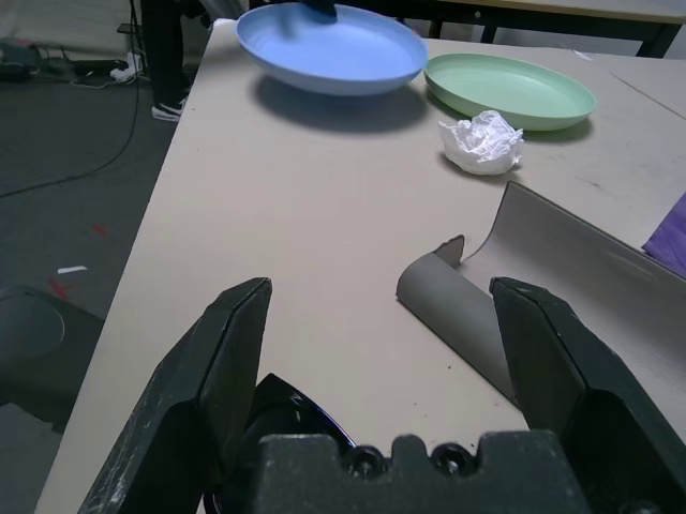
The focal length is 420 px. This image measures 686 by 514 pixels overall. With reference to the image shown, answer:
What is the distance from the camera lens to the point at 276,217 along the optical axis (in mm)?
279

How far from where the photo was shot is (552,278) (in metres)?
0.249

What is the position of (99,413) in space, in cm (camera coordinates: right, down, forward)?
(-9.6, 6.3, 17.0)

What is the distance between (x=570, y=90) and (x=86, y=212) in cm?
141.6

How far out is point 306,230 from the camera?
0.895 feet

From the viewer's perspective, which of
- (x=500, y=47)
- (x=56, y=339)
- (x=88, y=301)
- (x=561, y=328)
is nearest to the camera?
(x=561, y=328)

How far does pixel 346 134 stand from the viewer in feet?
1.244

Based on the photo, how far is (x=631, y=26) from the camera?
1.179 meters

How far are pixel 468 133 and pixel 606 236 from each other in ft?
0.504

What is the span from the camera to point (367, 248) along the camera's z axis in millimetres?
268

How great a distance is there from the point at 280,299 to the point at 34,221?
56.90 inches

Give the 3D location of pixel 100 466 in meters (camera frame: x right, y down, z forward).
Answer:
(-0.088, 0.077, 0.156)

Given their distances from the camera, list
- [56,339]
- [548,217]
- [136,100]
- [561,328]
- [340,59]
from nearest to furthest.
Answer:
1. [561,328]
2. [548,217]
3. [56,339]
4. [340,59]
5. [136,100]

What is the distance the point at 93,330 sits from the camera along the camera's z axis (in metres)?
0.388

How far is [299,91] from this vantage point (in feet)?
1.433

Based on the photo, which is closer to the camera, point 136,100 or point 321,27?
point 321,27

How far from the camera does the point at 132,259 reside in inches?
9.18

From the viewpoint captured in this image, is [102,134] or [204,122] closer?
[204,122]

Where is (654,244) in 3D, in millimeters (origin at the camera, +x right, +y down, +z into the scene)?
(221, -10, 289)

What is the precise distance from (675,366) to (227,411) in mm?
236

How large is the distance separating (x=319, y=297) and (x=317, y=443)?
6.72 inches

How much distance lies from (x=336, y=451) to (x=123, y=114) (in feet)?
7.198

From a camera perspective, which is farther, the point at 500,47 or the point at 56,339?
the point at 500,47
